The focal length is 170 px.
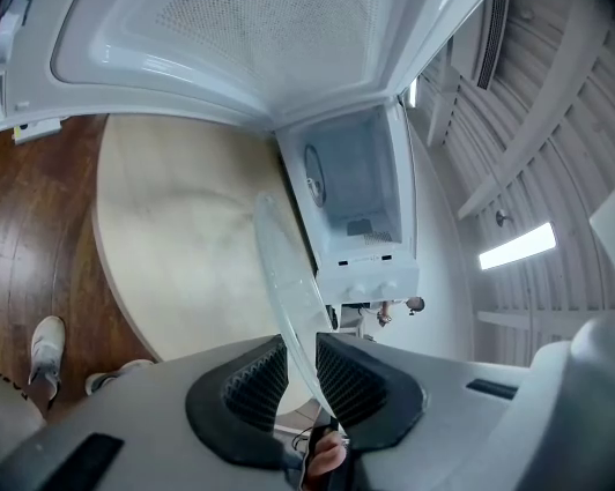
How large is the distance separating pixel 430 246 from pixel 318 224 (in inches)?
118.41

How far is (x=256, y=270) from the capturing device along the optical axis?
23.1cm

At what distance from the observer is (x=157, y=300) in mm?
103

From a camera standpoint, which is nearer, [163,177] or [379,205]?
[163,177]

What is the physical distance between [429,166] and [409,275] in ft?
12.070

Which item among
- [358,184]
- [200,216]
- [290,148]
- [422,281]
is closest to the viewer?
[200,216]

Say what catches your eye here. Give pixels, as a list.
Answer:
- plate (287, 279)

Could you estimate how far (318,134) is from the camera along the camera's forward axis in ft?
1.561

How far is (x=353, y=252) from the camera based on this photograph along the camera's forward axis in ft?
1.316

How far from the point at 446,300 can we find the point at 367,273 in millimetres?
2985

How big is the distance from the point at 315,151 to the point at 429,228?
3.010 m

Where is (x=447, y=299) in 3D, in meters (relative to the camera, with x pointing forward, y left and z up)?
(2.323, -2.277, -0.864)

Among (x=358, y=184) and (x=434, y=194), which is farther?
(x=434, y=194)

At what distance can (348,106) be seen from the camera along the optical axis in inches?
9.74

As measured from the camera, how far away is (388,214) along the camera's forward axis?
477mm

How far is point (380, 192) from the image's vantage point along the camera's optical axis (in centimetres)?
52.6

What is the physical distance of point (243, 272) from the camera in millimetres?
206

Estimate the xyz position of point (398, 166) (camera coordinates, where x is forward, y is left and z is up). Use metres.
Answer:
(0.288, -0.167, 0.146)
